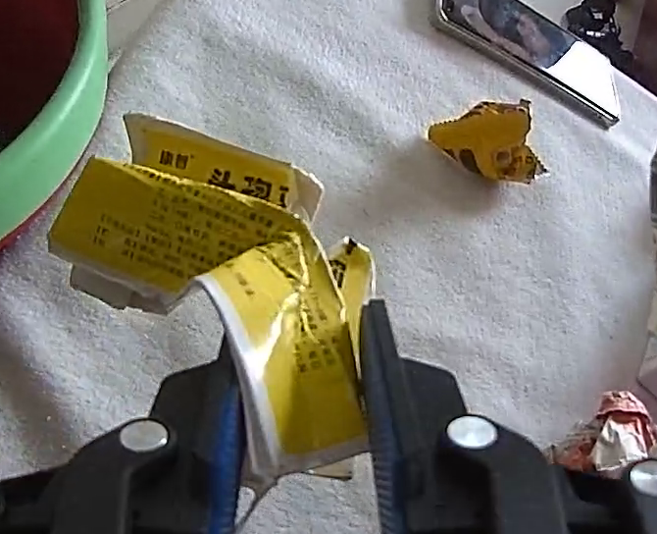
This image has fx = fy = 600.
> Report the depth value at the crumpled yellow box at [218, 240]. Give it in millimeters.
136mm
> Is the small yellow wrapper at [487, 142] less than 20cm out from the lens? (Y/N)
N
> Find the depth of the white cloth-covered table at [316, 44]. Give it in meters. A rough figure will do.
0.30m
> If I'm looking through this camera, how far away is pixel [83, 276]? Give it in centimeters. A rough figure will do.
14cm
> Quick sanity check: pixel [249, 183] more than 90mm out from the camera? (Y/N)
Y
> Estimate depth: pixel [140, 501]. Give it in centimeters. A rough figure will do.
7cm
